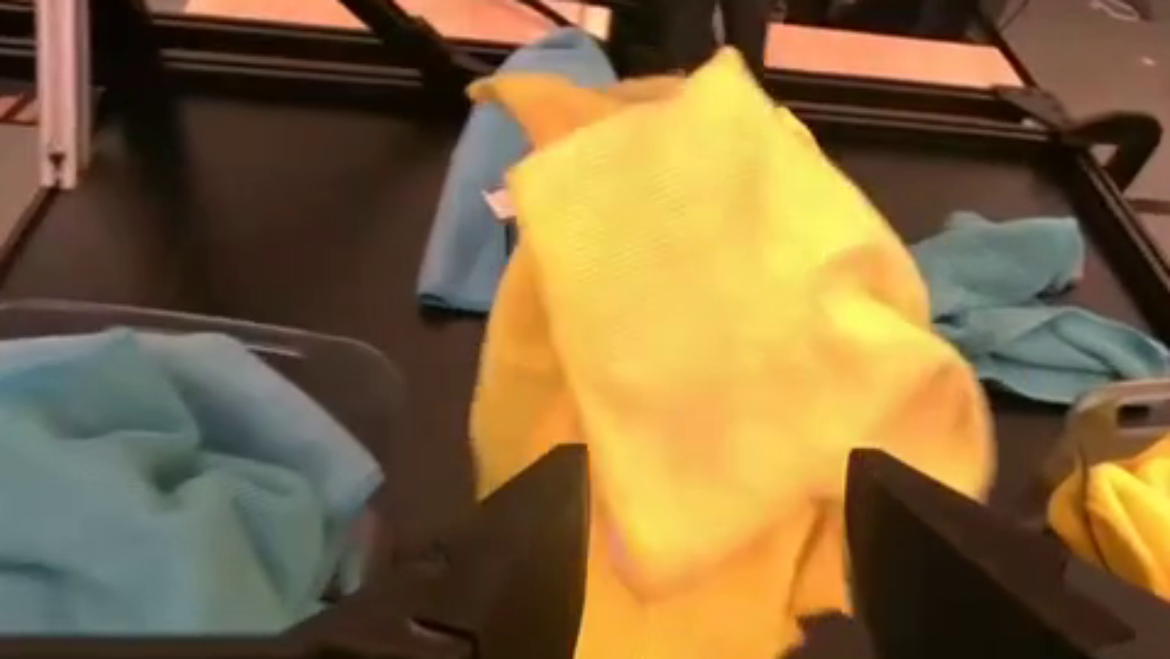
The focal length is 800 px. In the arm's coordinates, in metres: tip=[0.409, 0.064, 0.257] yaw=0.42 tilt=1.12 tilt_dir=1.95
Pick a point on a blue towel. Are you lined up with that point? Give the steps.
Blue towel: pixel (116, 488)
Spot straight below the gripper: below the picture
Gap right in the picture ≈ -0.152 m
Gap up in the picture ≈ 0.060 m
Picture right, in the arm's axes = (cos(yaw), sin(yaw)) = (cos(0.42), sin(0.42)) = (0.913, 0.408)
Picture up, in the arm's axes = (-sin(yaw), cos(yaw)) = (-0.408, 0.913)
Move = gap right × picture right + gap up × picture up = -0.152 × (0.913, 0.408) + 0.060 × (-0.408, 0.913) = (-0.163, -0.007) m
New position = tip + move = (0.409, 0.064) + (-0.163, -0.007) = (0.246, 0.057) m
Distance to move = √((-0.163)² + (-0.007)²) = 0.163 m
Lined up (within 0.02 m)? 0.163 ≥ 0.02, so no
